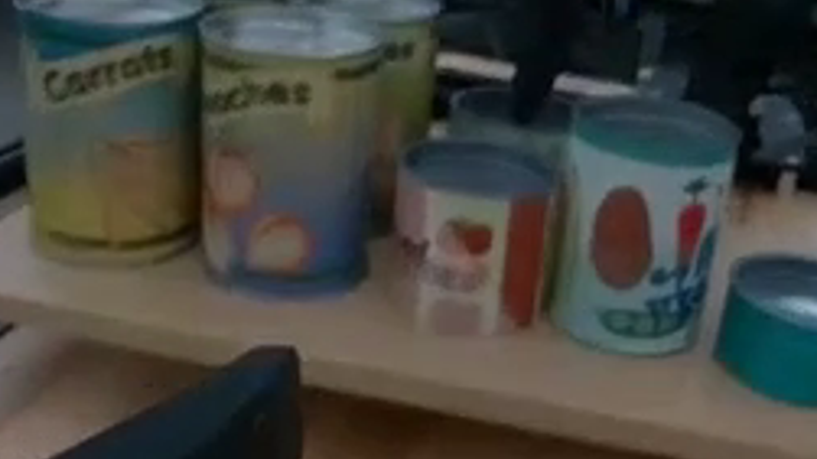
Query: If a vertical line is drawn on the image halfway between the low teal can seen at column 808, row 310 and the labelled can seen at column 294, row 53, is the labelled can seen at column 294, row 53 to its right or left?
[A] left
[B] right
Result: A
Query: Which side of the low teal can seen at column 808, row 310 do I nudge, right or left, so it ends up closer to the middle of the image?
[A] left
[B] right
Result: B
